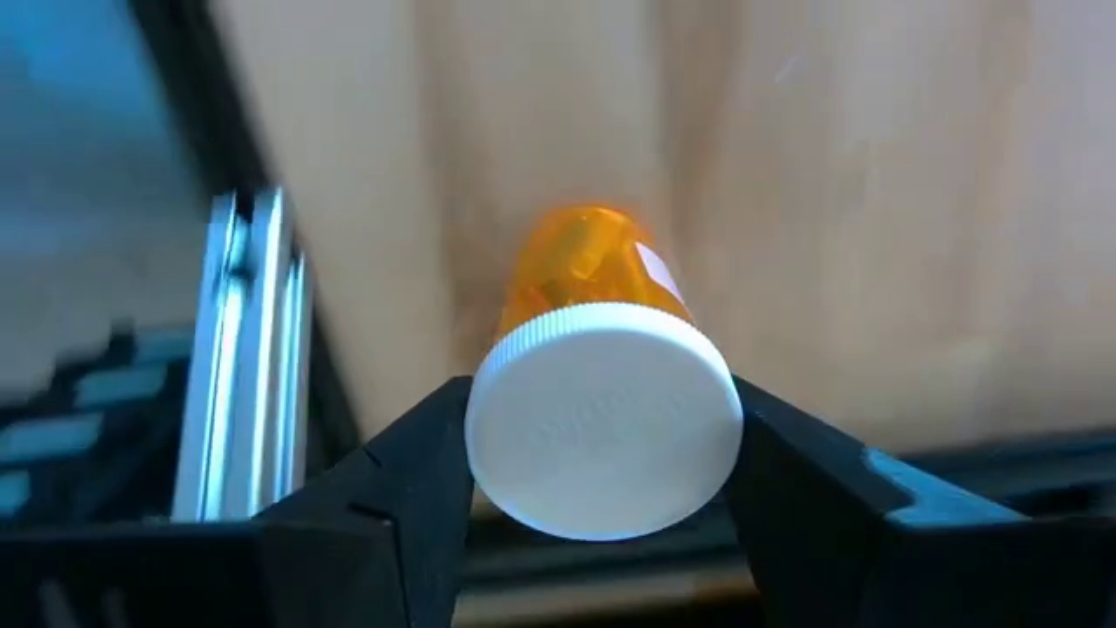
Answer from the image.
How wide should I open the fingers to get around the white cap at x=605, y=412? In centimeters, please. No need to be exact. about 4 cm
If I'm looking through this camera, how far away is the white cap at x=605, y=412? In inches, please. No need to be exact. about 3 in
